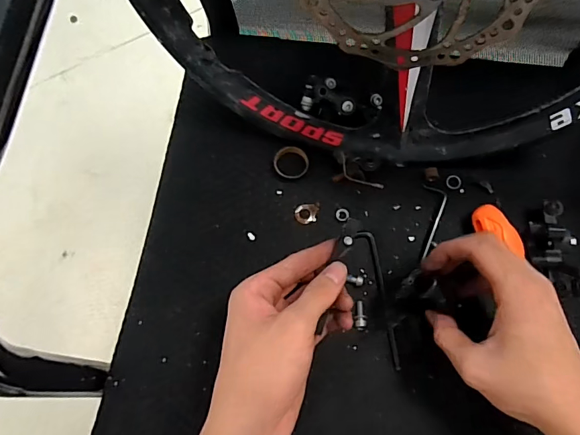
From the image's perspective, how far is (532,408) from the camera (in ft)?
0.804

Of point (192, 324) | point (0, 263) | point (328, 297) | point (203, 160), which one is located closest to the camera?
point (328, 297)

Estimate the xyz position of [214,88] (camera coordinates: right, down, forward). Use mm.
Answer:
(-63, -112, 368)

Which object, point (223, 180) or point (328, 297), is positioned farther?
point (223, 180)

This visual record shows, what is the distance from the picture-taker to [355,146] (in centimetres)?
39.9

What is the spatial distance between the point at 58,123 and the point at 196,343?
0.735m

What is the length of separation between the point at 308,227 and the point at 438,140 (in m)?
0.150

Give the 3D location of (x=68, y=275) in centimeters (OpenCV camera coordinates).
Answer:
(-41.6, 10.7, 87.7)

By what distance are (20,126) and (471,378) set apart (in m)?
0.903

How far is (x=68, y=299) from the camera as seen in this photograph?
874 millimetres

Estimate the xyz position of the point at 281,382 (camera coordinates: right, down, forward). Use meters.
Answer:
(-0.003, 0.092, 0.245)

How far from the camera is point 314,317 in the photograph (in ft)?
0.872

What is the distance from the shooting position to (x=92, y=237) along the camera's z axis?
0.919 meters

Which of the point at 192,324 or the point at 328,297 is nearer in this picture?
the point at 328,297

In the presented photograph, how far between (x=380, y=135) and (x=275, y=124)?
100 mm

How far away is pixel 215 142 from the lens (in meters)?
0.412

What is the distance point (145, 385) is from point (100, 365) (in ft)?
0.130

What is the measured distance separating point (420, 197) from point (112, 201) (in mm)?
751

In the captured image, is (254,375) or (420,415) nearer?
(254,375)

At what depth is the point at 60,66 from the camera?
103.8 centimetres

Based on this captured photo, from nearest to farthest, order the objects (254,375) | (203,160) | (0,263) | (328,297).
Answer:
(254,375) < (328,297) < (203,160) < (0,263)

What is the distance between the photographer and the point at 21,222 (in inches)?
32.79

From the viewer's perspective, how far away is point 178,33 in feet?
1.103
